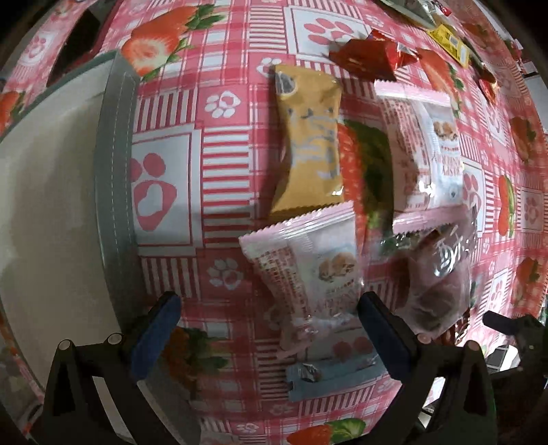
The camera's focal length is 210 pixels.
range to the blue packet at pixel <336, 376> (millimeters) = 140
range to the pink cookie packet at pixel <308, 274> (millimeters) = 110
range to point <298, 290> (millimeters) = 111
